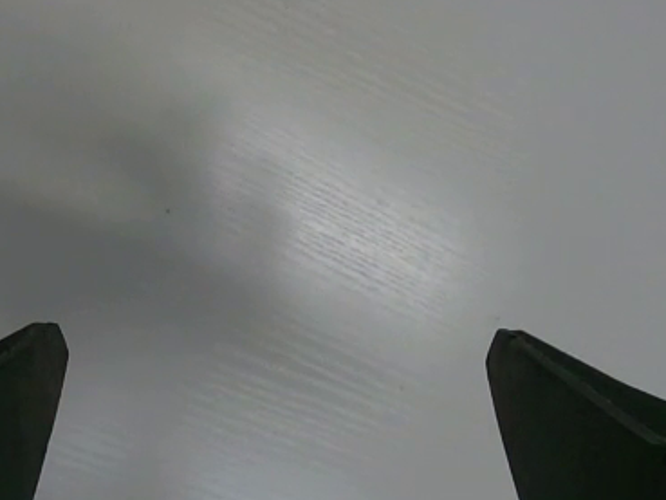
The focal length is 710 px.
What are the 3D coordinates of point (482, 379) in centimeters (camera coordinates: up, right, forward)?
(-6.0, 6.8, 33.1)

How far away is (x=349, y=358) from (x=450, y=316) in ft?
0.162

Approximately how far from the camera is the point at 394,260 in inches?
12.36

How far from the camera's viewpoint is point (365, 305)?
1.030 ft

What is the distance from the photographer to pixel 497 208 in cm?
32.1

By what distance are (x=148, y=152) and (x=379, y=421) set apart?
0.511 feet

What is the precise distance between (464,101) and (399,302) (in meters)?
0.091

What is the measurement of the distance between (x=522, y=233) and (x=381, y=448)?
0.380 ft

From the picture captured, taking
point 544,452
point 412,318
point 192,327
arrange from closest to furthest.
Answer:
point 544,452 < point 192,327 < point 412,318

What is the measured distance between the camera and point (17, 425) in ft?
0.397

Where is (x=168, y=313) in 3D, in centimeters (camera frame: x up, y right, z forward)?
(-2.7, -6.9, 29.6)

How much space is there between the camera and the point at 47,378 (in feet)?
0.453

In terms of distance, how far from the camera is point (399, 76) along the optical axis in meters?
0.303

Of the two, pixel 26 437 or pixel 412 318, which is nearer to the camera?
pixel 26 437

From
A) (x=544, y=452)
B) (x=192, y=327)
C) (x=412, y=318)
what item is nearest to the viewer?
(x=544, y=452)

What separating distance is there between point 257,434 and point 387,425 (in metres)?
0.059

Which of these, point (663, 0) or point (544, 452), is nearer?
point (544, 452)

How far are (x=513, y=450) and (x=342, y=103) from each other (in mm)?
193

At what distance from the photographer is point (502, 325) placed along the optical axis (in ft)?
1.079

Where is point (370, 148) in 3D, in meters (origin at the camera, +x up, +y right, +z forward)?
(0.043, 0.016, 0.305)

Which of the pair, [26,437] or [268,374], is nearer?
[26,437]

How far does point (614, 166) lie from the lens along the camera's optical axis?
0.330 meters

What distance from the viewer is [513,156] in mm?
319
